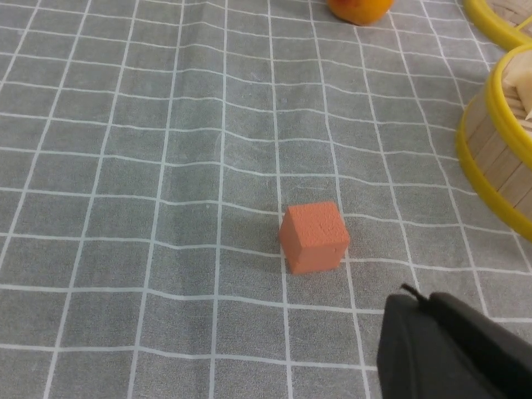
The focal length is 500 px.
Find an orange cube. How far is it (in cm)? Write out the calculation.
Position in the image: (314, 237)
Edge pixels: (310, 204), (318, 271)
Span in the image = √((318 − 310)² + (271 − 204)²) = 67 px
True span ≈ 4.8 cm
Distance = focal length × true span / span in the image = 500 × 4.8 / 67 = 35.8 cm
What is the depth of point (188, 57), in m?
0.487
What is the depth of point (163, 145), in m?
0.417
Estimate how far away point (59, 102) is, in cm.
43.3
